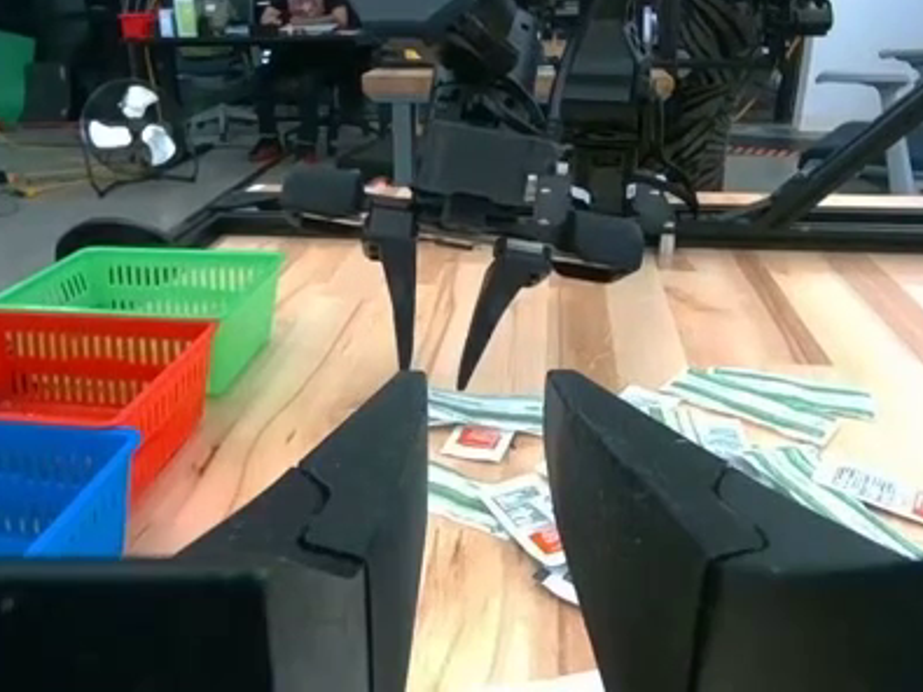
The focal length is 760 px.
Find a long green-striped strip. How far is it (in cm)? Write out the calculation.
Pixel: (709, 396)
Endpoints: (671, 381), (830, 435)
Span in pixels = √((830 - 671)² + (435 - 381)²) = 168 px
Actual span ≈ 8.7 cm
Depth = focal length × actual span / span in pixels = 760 × 8.7 / 168 = 39.4 cm
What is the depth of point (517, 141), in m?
0.35
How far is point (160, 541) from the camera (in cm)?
33.3
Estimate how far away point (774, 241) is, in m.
0.65
